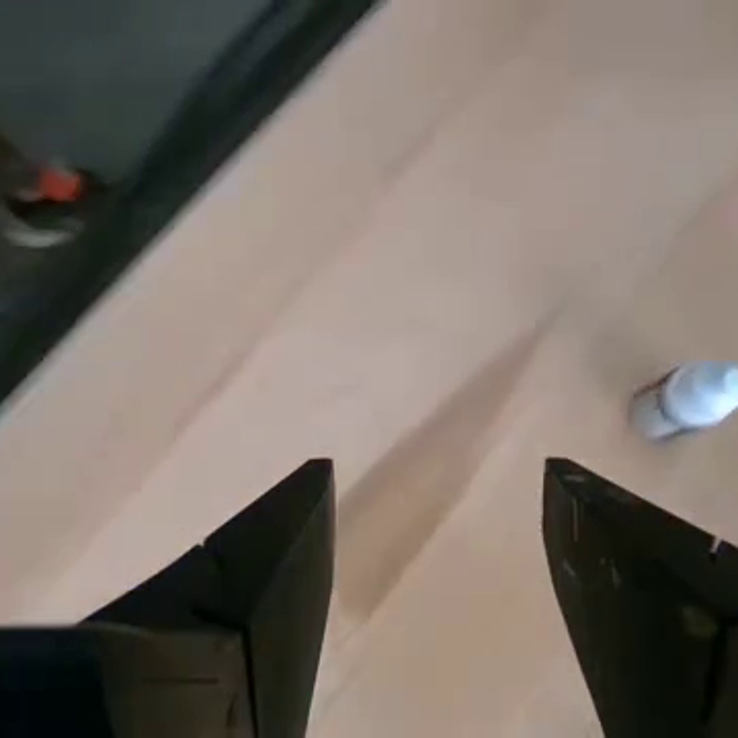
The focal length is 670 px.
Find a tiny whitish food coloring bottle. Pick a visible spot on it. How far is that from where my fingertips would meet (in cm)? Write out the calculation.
Where the fingertips would meet: at (444, 482), depth ~ 10.9 cm
Tiny whitish food coloring bottle: at (695, 396), depth ~ 17.8 cm
Forward = object depth - fingertip depth = 17.8 - 10.9 = 6.9 cm
Right of the fingertips ~ 7.4 cm
Down from the fingertips ~ -1.1 cm
Straight-line distance = sqrt(forward**2 + right**2 + down**2) = sqrt(6.9**2 + 7.4**2 + (-1.1)**2) = 10.2 cm
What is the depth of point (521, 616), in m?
0.199
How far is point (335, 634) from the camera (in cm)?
19.7
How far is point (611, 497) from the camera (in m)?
0.087
